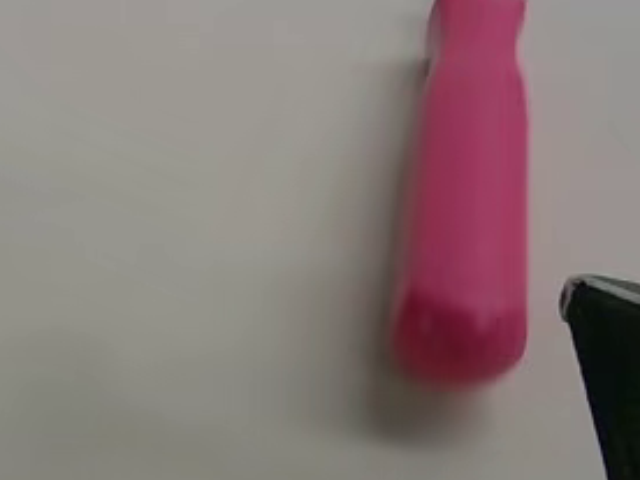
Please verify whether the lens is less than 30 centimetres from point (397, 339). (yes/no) Yes
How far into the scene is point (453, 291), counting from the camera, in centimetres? It's roughly 14.5 centimetres from the lens.
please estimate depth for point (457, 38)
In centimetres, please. Its depth is about 19.2 centimetres.
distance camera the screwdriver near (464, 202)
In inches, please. 6.2 inches from the camera.
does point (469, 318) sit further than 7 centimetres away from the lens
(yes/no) Yes
